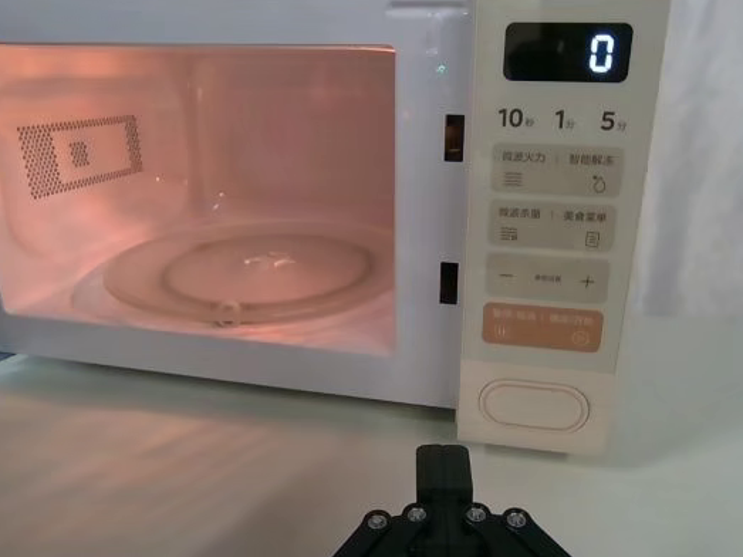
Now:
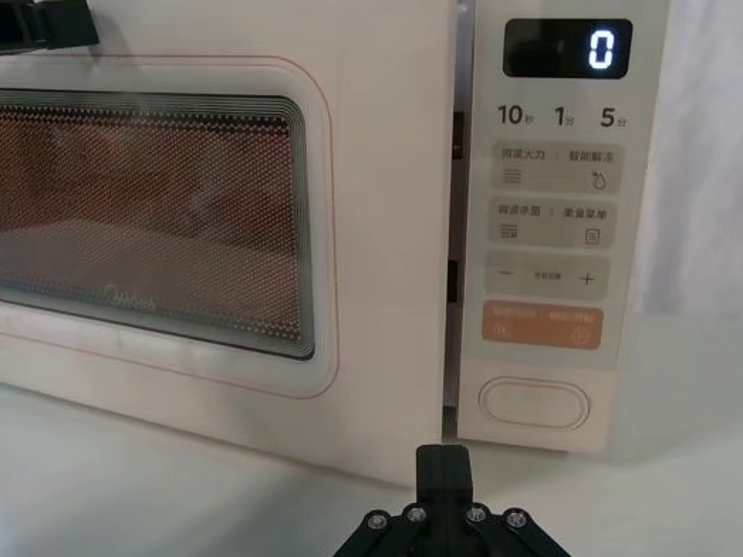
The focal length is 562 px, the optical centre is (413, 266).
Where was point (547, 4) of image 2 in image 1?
[547, 9]
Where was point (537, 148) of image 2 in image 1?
[537, 151]
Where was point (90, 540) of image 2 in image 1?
[91, 541]
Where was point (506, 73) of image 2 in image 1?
[506, 76]
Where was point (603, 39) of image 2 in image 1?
[603, 43]
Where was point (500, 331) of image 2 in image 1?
[500, 334]
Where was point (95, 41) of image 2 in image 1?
moved
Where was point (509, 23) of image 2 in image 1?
[509, 27]
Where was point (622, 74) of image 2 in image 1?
[623, 78]
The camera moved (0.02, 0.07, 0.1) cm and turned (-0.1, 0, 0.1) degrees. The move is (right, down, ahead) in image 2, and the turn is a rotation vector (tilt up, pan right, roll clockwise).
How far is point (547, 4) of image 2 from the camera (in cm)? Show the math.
Same point in image 1: (547, 9)
Lens distortion: small
With the camera's turn undone = (547, 9) rotated by (0.1, 0, -0.1) degrees = (547, 8)
Disparity in y = 8 − 4 = 4 px, too small to triangulate
Depth ≈ 23.0 cm
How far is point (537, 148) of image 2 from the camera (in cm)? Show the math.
Same point in image 1: (537, 151)
Lens distortion: small
With the camera's turn undone = (537, 151) rotated by (0.1, 0, -0.1) degrees = (537, 150)
Disparity in y = 150 − 148 = 2 px, too small to triangulate
Depth ≈ 25.1 cm
